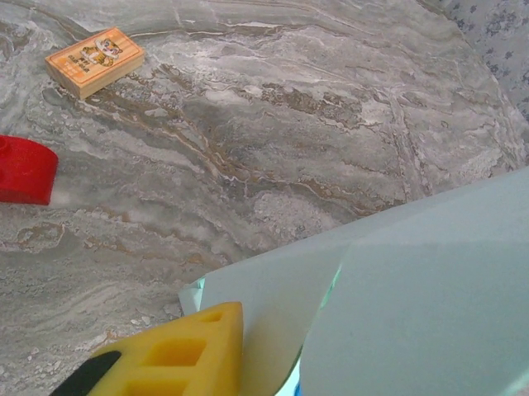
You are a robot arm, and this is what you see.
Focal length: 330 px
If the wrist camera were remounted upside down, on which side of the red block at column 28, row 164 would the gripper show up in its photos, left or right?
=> Left
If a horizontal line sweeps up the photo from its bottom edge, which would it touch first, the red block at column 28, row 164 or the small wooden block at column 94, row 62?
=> The red block
